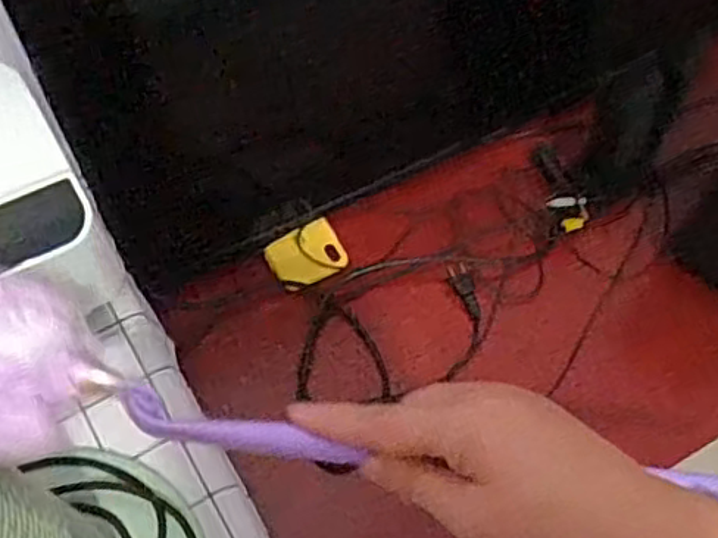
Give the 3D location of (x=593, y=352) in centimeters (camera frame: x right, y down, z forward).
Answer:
(27.6, 9.8, 97.4)

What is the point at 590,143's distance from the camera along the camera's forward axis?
0.96 metres

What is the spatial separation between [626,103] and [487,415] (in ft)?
2.15

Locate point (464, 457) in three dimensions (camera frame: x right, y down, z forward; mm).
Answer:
(45, 80, 349)

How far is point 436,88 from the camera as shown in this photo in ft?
3.35

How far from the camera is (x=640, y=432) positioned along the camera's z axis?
98.6 cm

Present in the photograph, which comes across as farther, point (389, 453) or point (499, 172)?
point (499, 172)

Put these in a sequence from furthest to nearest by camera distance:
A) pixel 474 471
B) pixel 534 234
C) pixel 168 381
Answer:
pixel 534 234
pixel 168 381
pixel 474 471

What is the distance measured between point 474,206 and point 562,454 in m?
0.68

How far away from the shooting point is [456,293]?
36.11 inches

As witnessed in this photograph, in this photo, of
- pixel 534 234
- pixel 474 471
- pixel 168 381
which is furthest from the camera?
pixel 534 234

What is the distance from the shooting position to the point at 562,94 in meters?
0.96

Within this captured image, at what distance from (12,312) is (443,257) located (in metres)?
0.61

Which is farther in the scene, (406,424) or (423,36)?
(423,36)

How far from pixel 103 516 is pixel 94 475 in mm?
34

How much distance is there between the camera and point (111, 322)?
2.391 ft

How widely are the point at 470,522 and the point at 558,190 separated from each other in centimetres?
67.2

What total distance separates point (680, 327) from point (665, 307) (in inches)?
1.20

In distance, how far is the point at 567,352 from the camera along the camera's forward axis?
0.93 metres

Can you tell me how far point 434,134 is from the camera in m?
1.03

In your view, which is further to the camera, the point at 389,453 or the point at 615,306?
the point at 615,306

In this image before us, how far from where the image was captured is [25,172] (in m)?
0.65

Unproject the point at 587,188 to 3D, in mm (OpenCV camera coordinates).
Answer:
(267, -92, 977)
